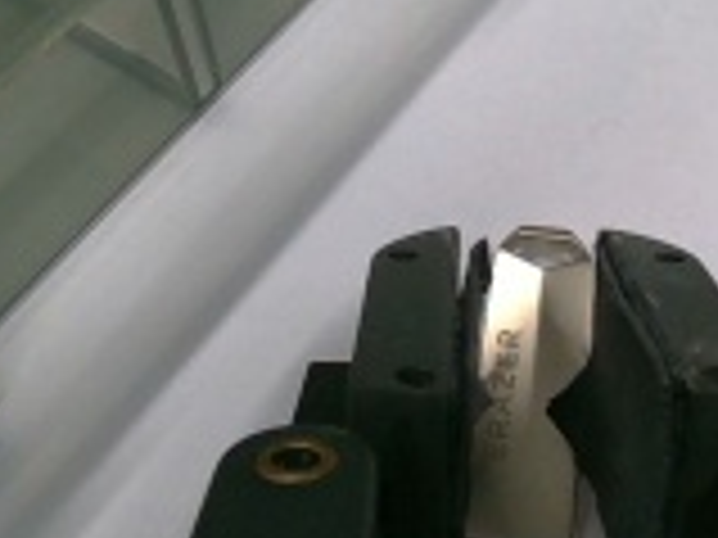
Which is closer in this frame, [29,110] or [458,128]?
[29,110]

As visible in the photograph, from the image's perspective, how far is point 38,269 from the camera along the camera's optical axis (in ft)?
0.391

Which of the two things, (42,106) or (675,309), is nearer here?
(675,309)

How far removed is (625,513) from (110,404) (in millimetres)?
61

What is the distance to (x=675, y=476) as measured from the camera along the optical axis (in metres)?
0.069

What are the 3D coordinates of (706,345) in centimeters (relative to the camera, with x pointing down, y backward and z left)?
(0.6, -7.4, -2.7)

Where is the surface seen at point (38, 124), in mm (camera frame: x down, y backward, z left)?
(-15, -105, 32)

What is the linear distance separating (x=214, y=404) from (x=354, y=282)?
22 millimetres

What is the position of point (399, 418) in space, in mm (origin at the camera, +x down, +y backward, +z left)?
(11, -70, -3)

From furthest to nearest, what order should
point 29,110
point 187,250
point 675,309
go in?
point 187,250 > point 29,110 > point 675,309

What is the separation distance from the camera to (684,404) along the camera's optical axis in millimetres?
68

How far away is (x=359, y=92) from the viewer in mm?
133

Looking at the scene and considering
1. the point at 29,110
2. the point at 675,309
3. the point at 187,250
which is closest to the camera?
the point at 675,309

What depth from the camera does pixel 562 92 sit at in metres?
0.131

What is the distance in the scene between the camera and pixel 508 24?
0.137 metres

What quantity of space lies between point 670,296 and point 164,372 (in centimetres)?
6.0

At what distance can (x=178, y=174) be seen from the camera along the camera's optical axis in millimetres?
128

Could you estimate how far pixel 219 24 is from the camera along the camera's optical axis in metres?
0.123

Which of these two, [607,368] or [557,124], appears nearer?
[607,368]

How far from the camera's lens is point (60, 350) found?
0.385 feet

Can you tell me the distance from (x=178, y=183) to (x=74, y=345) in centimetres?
2.4

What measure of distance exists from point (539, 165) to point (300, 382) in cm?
4.2

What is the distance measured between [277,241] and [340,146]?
0.62 inches
